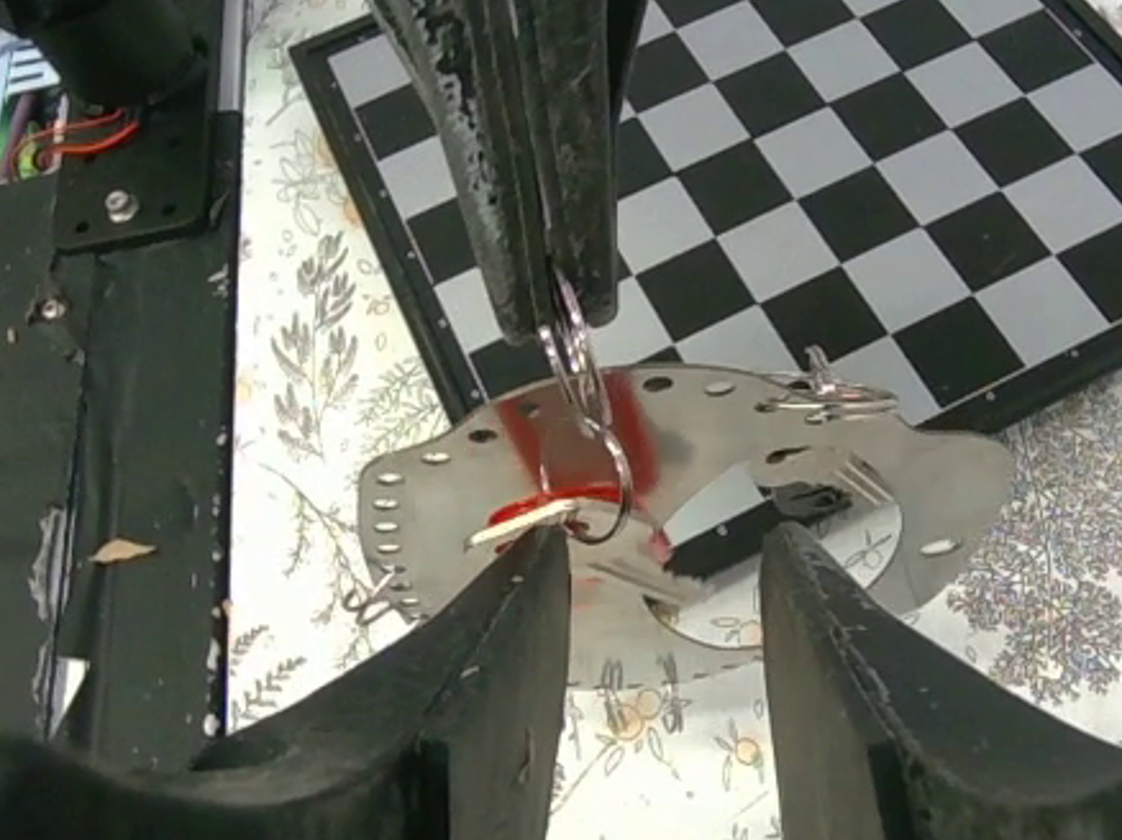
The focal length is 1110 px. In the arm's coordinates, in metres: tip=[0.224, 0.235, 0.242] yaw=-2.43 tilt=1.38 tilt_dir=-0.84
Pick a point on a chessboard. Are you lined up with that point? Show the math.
Chessboard: pixel (933, 195)
Where the gripper would land if it went straight down: (744, 820)
Gap right in the picture ≈ 0.082 m
Gap up in the picture ≈ 0.227 m
Picture right, in the arm's axes = (cos(yaw), sin(yaw)) = (cos(-2.43), sin(-2.43)) = (-0.757, -0.653)
Picture up, in the arm's axes = (-sin(yaw), cos(yaw)) = (0.653, -0.757)
Move = gap right × picture right + gap up × picture up = 0.082 × (-0.757, -0.653) + 0.227 × (0.653, -0.757) = (0.086, -0.225) m
Goal = tip + move = (0.224, 0.235) + (0.086, -0.225) = (0.310, 0.010) m
Length of the move = √(0.086² + (-0.225)²) = 0.241 m
Lined up (within 0.02 m)? 0.241 ≥ 0.02, so no
